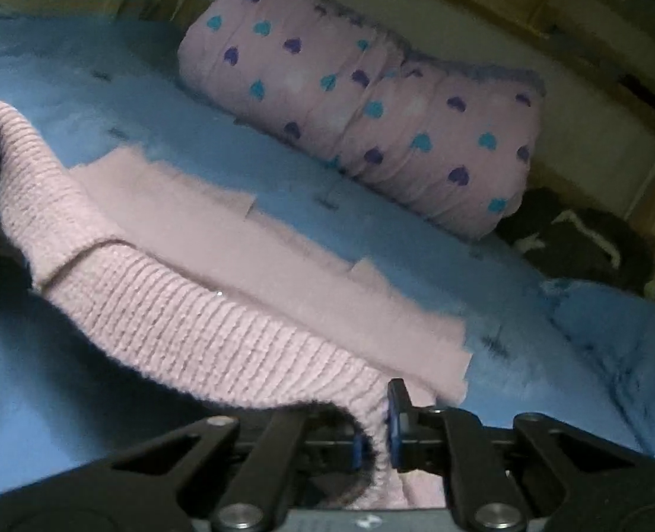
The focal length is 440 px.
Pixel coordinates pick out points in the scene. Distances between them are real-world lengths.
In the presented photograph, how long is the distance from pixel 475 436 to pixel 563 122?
147.9cm

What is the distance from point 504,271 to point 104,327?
0.876 meters

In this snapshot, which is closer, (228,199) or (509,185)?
(228,199)

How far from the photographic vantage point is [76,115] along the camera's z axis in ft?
1.850

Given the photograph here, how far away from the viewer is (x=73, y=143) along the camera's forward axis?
0.478 m

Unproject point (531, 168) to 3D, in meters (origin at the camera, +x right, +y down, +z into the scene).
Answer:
(0.669, -0.330, 1.329)

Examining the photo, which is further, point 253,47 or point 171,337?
point 253,47

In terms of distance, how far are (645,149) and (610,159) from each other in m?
0.146

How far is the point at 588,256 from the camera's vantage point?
3.414 feet

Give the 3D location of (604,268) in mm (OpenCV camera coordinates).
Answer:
(740, -1, 1023)

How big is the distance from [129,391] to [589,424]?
47.4 centimetres

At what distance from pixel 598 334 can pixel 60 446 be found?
0.756 metres

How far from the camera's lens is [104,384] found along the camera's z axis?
224 millimetres

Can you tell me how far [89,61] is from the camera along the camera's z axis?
871 millimetres

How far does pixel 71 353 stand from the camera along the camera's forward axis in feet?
0.753

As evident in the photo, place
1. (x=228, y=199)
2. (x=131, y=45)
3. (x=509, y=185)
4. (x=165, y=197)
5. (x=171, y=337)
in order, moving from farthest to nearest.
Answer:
1. (x=131, y=45)
2. (x=509, y=185)
3. (x=228, y=199)
4. (x=165, y=197)
5. (x=171, y=337)

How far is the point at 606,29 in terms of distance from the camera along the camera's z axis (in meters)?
1.089

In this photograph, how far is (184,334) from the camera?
12.8 centimetres

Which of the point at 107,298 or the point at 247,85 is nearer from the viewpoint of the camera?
the point at 107,298

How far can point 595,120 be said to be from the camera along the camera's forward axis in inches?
47.91

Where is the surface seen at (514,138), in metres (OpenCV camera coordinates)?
(0.381, -0.269, 0.831)

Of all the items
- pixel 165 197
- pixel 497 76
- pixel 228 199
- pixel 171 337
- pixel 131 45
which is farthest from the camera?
pixel 131 45

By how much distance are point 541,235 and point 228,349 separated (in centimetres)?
116.6
